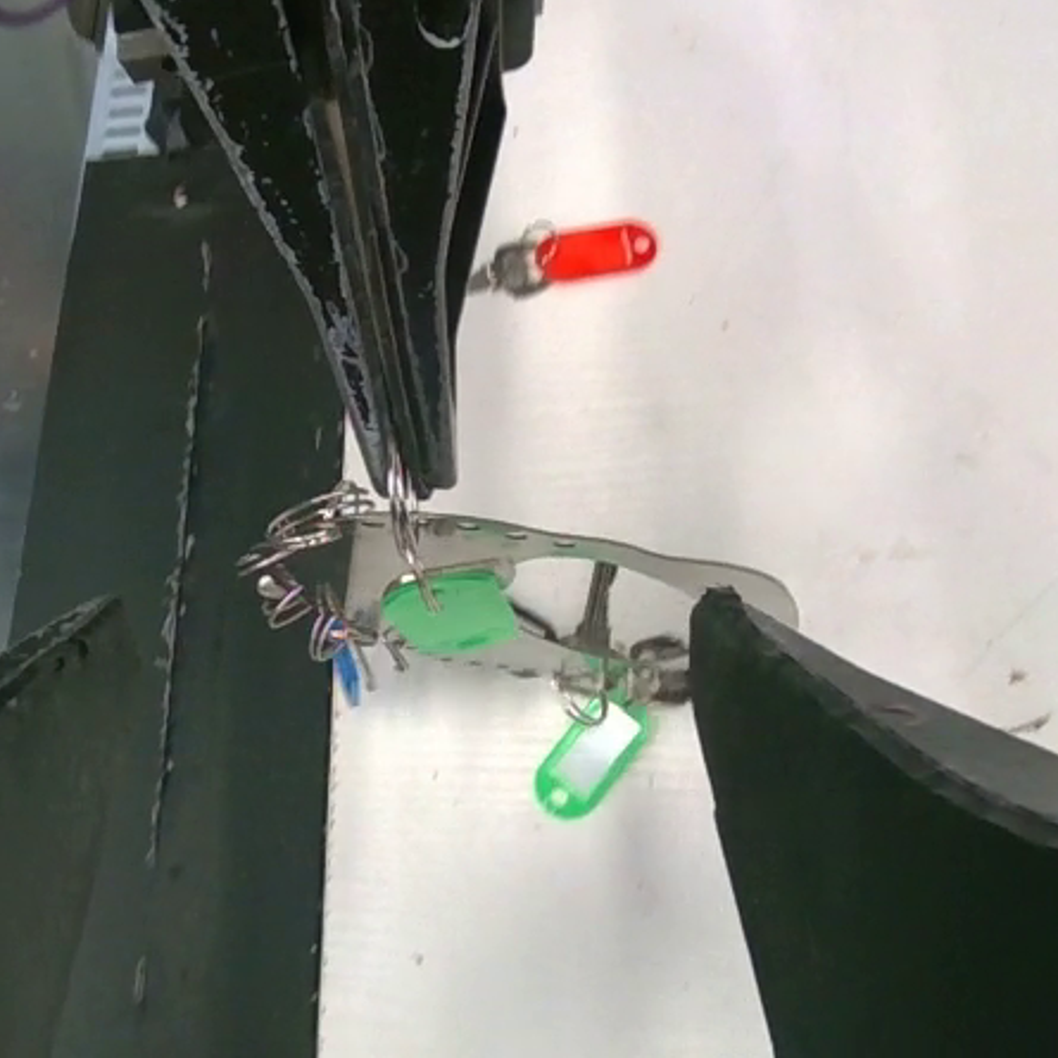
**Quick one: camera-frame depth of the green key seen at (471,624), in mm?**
194 mm

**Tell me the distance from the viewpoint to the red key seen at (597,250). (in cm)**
40.8 cm

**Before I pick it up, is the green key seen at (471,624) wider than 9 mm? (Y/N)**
Y

